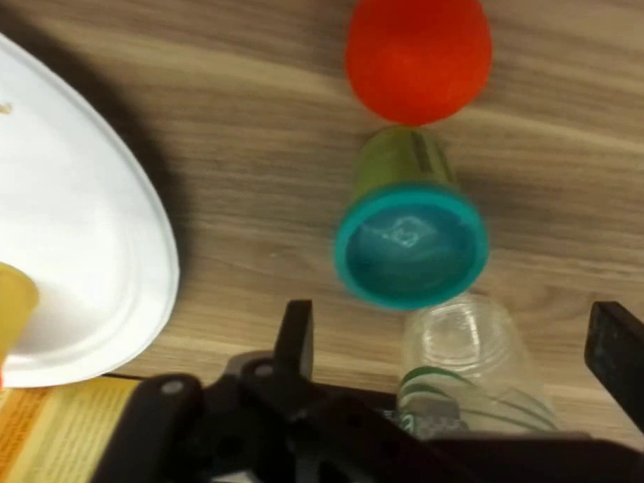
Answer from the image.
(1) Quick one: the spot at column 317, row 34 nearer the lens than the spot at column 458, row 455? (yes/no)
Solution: No.
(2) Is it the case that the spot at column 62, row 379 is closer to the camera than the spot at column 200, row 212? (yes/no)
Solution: No.
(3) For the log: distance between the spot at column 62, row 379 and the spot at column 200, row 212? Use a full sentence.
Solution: The estimated distance from the spot at column 200, row 212 to the spot at column 62, row 379 is 134 mm.
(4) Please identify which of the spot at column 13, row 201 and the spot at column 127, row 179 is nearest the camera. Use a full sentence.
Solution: Out of the spot at column 13, row 201 and the spot at column 127, row 179, closest to the camera is the spot at column 127, row 179.
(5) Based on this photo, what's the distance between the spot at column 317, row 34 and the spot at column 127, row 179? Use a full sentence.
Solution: The distance of the spot at column 317, row 34 from the spot at column 127, row 179 is about 88 mm.
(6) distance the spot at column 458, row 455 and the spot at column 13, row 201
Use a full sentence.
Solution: Going straight from the spot at column 458, row 455 to the spot at column 13, row 201 covers 219 mm.
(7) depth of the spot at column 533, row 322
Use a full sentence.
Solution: From the lens, the spot at column 533, row 322 is about 265 mm away.
